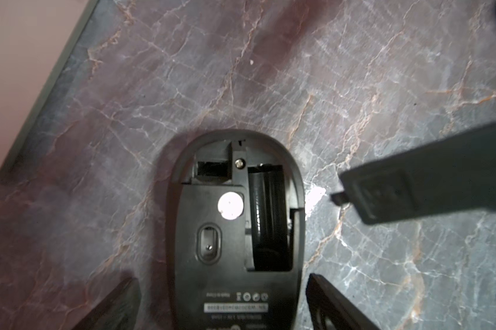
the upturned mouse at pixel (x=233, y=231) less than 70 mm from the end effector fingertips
Yes
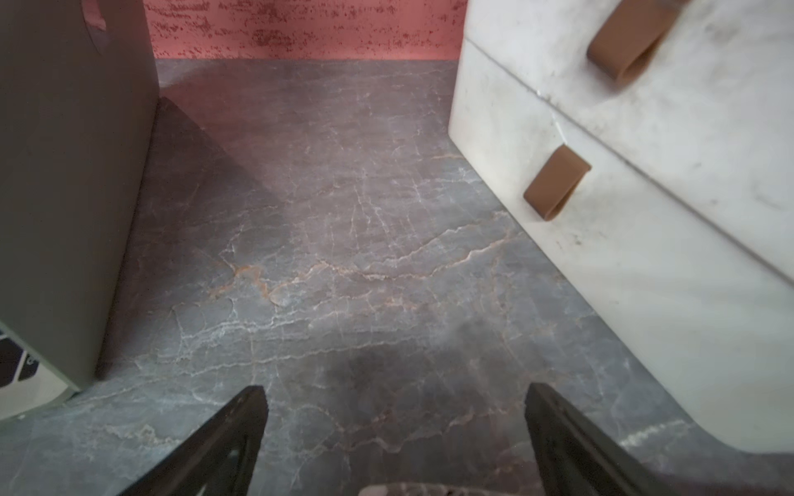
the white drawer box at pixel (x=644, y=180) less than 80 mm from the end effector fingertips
No
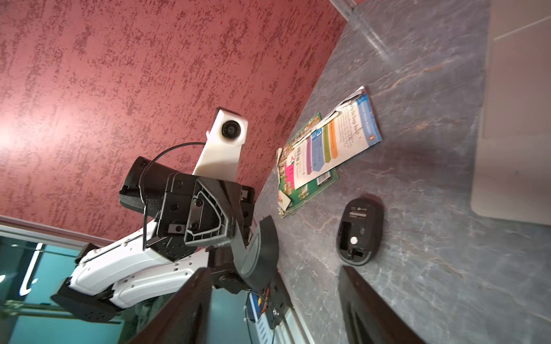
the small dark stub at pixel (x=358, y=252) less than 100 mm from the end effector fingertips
No
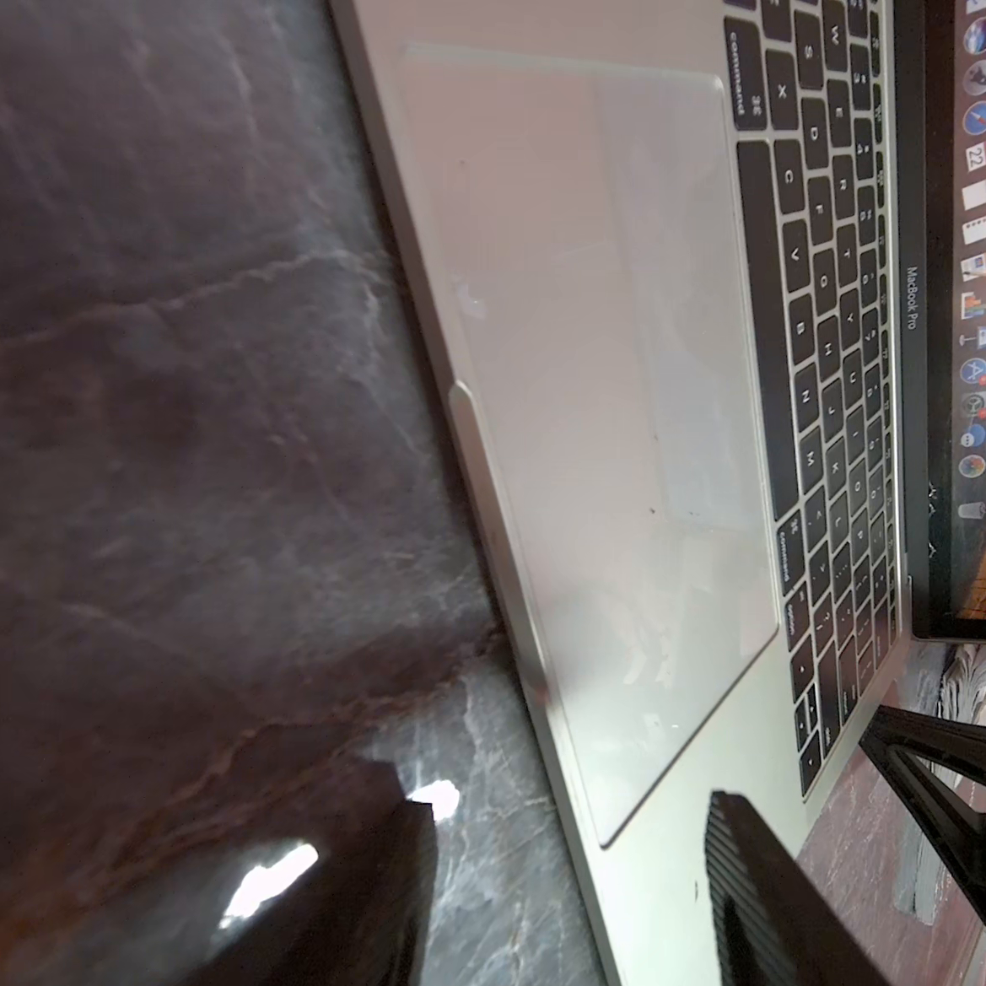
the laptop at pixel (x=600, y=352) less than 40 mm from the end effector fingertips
No
